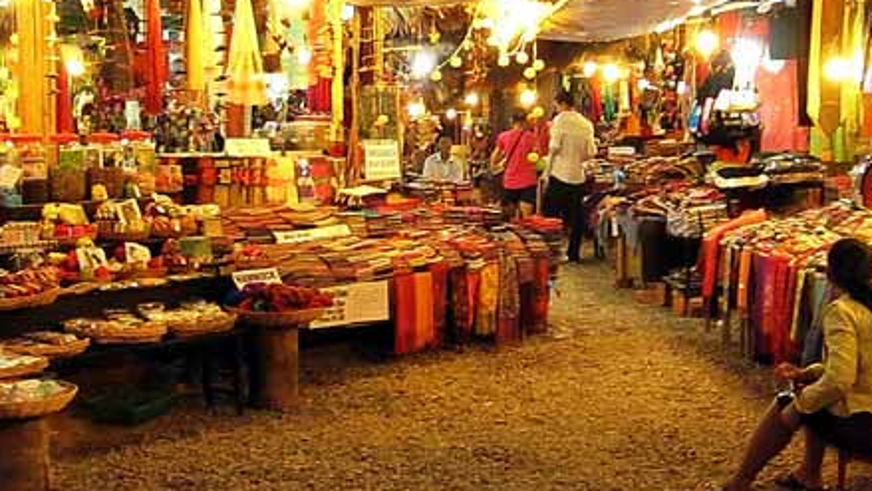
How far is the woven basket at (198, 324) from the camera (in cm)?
721.7
